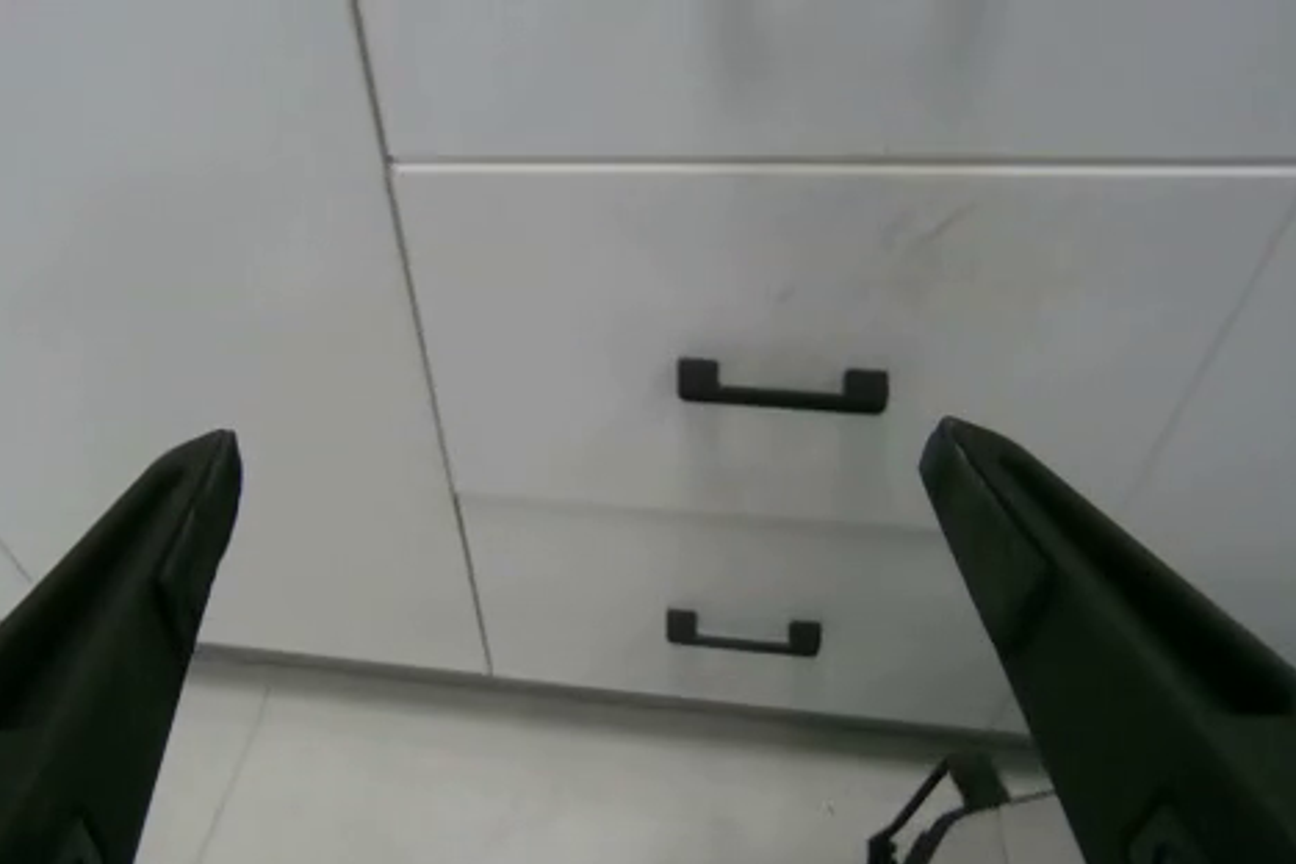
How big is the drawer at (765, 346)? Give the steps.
Actual size ≈ 37.8 cm
Edges: (426, 345), (1205, 349)
Apparent size = √((1205 - 426)² + (349 - 345)²) = 779 px
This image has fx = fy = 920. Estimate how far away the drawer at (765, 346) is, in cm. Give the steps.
Depth = focal length · actual size / apparent size = 920 · 37.8 / 779 = 44.6 cm
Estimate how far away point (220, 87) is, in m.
0.409
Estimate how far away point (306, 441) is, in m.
0.563
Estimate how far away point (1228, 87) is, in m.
0.350
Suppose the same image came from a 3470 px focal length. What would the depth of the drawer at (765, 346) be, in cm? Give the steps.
Depth = focal length · actual size / apparent size = 3470 · 37.8 / 779 = 168.4 cm
